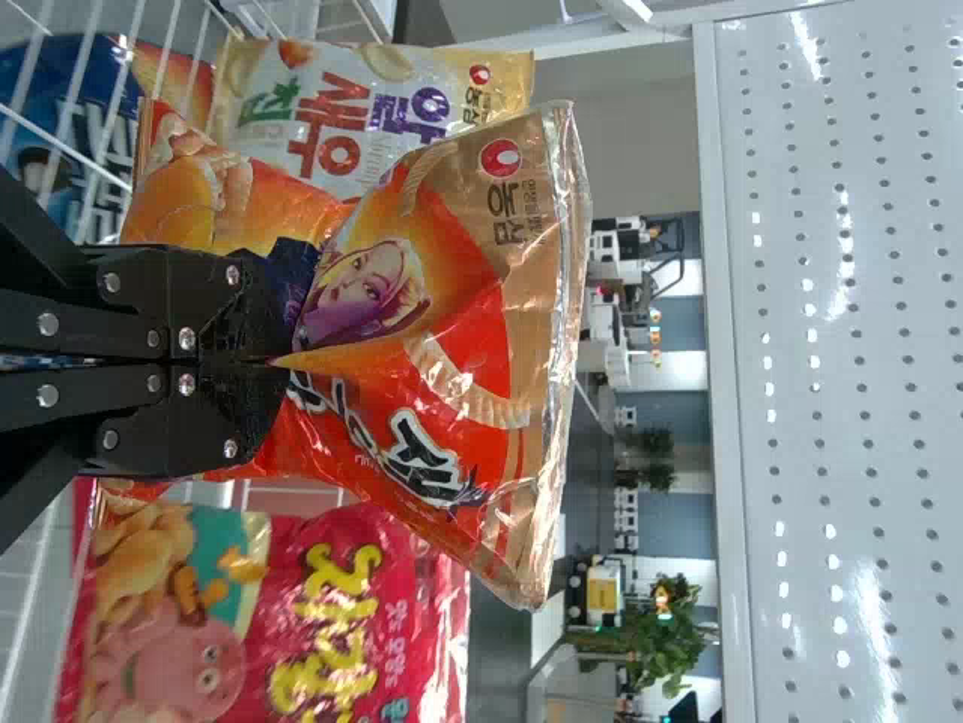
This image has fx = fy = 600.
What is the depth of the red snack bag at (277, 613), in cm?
32.6
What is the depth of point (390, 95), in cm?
41.4
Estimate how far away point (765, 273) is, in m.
0.370
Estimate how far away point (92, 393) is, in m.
0.108
